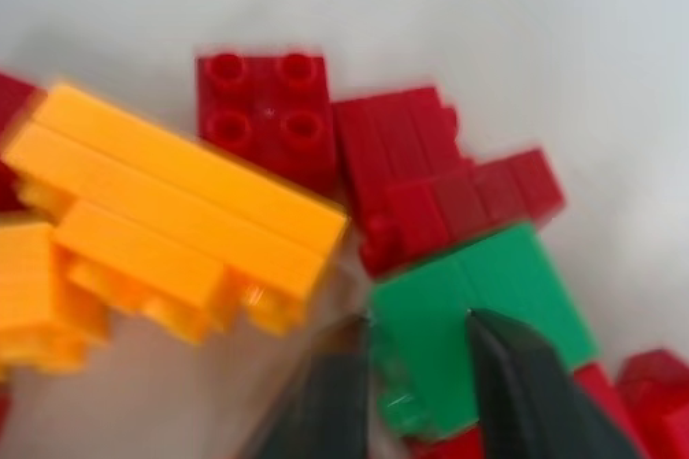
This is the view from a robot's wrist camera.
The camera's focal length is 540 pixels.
Question: What distance separates the green block from the camera (inches)?
Answer: 4.3

Question: The long yellow-orange brick at column 286, row 211 length (inches)?
Answer: 2.3

